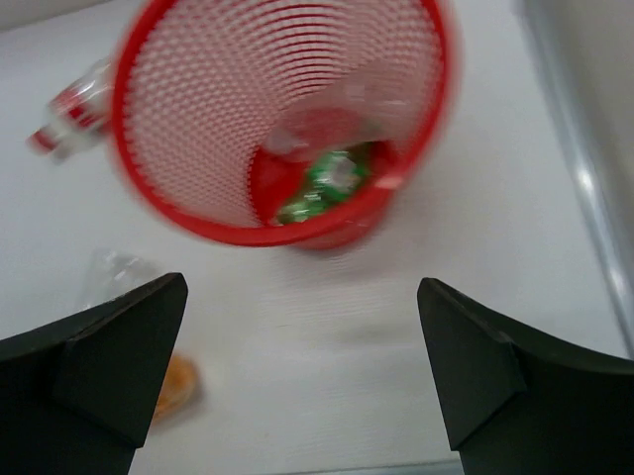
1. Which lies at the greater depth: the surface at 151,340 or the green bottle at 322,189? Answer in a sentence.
Comparing the surface at 151,340 with the green bottle at 322,189, the object at greater depth is the green bottle at 322,189.
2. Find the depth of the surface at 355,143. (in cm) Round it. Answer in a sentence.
From where the picture was taken, the surface at 355,143 is about 44 centimeters away.
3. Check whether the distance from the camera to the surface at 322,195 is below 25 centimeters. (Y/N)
N
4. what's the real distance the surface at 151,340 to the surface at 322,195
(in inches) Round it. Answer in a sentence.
The real-world distance between the surface at 151,340 and the surface at 322,195 is approximately 13 inches.
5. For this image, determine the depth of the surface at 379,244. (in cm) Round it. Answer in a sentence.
The surface at 379,244 sits 45 centimeters from the camera.
